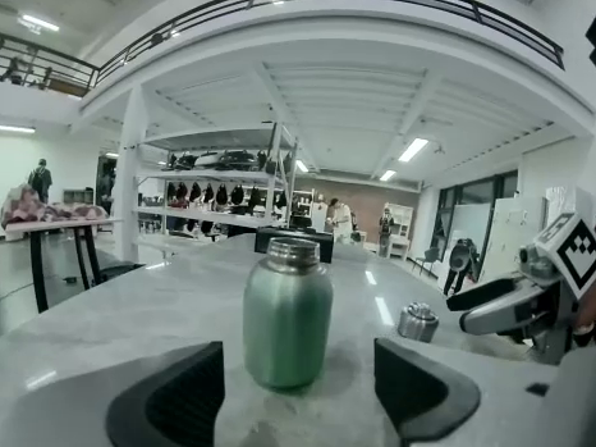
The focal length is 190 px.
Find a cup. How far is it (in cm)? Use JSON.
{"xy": [288, 313], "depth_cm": 13.2}
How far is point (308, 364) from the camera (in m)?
0.146
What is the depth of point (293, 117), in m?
3.203
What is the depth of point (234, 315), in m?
0.250
